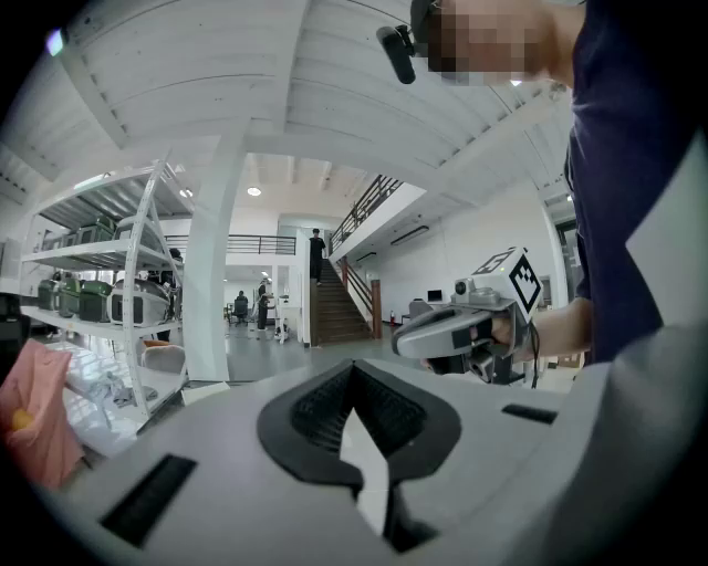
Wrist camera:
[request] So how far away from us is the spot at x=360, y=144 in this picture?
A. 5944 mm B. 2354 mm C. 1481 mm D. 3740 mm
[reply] C
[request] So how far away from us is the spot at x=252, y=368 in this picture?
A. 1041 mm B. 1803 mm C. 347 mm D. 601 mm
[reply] B
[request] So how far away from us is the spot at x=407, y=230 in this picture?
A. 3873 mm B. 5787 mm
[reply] A
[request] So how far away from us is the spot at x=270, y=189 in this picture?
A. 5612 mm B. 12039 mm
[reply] A
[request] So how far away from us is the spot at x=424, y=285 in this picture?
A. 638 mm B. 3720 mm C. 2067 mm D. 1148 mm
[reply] B
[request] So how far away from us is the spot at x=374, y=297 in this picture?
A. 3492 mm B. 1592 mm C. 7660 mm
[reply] A
